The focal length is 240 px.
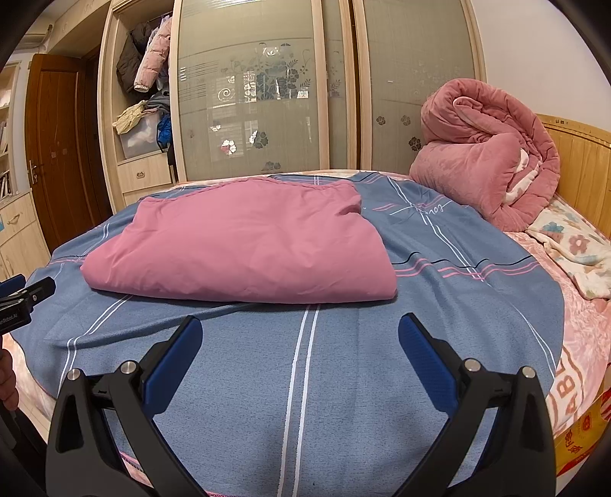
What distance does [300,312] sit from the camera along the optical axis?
0.277m

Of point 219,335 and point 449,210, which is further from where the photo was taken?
point 449,210

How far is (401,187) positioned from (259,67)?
0.893 metres

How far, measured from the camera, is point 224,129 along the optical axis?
3.431 feet

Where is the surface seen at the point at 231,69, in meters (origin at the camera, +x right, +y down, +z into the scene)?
(-0.360, -0.907, 0.890)

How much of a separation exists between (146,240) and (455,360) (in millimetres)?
425

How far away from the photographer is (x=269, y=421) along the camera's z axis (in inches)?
6.14

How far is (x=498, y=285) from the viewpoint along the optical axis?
284 millimetres

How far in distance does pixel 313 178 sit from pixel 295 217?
24.07 inches

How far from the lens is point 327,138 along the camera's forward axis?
1076 millimetres

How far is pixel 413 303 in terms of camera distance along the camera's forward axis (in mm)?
280

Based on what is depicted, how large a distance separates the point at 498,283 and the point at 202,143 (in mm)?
1309

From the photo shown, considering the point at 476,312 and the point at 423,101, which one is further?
the point at 423,101

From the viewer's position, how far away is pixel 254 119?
1.032 metres

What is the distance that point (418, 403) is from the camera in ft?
0.514

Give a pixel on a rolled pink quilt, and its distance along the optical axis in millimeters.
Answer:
(485, 161), 521 millimeters

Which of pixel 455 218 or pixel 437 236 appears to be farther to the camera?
pixel 455 218

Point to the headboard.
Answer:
[580,168]

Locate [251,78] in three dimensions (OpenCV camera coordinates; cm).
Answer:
(-25.2, -84.7, 92.4)
